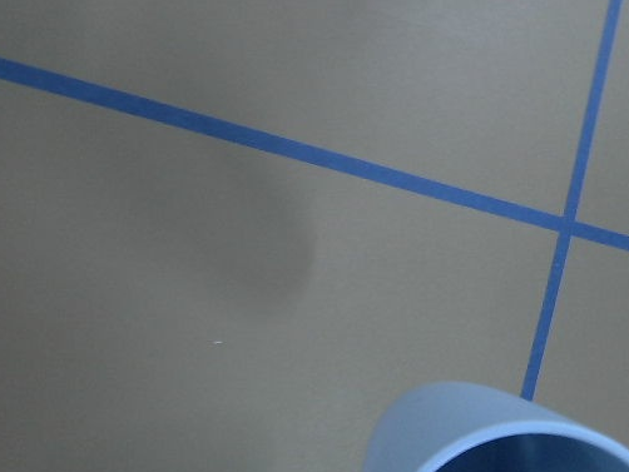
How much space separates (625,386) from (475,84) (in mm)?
239

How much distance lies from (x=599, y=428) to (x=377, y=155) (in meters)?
0.25

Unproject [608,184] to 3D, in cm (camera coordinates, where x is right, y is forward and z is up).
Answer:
(20.0, 39.2, 3.5)

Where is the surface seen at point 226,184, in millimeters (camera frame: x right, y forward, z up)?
(-48, 321, 28)

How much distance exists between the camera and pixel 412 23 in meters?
0.35

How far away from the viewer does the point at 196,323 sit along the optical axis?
32.2 cm

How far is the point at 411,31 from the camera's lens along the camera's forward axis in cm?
34.6

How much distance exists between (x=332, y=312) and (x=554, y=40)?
0.740ft

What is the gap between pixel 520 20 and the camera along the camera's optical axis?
1.200ft

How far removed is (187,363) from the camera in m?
0.32

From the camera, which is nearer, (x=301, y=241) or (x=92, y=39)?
(x=92, y=39)

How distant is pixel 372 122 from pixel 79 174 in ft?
0.54

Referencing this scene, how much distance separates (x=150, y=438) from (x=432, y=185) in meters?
0.22

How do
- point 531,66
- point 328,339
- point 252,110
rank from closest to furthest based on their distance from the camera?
point 252,110 → point 328,339 → point 531,66

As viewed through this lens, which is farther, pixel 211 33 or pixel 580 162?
pixel 580 162

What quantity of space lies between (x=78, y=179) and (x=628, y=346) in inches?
14.70

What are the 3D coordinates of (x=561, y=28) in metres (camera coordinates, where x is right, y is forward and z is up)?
(0.160, 0.374, 0.135)

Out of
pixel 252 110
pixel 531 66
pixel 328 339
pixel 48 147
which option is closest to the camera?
pixel 48 147

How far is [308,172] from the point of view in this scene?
1.094 ft

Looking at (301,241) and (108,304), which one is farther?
(301,241)

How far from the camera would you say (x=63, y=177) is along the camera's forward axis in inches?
11.76

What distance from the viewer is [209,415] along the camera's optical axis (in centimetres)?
32.7

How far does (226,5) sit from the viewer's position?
31.5 centimetres
